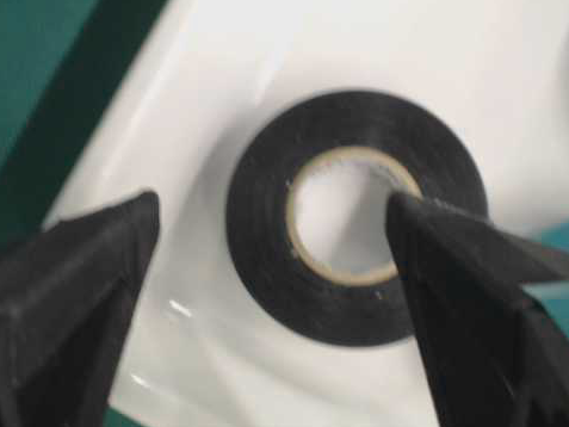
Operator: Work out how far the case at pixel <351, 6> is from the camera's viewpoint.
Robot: 22.8 cm.
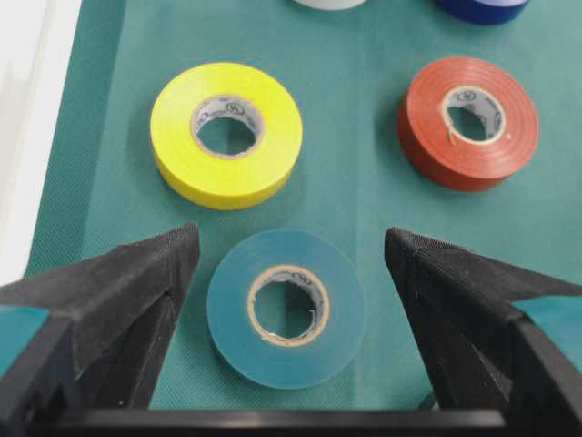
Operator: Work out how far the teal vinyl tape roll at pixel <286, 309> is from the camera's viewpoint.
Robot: 27.4 cm.
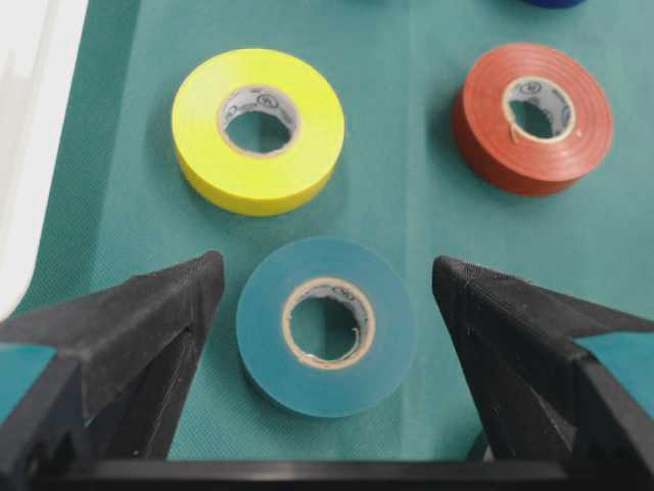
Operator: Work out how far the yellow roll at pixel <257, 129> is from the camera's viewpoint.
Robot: 29.9 cm.
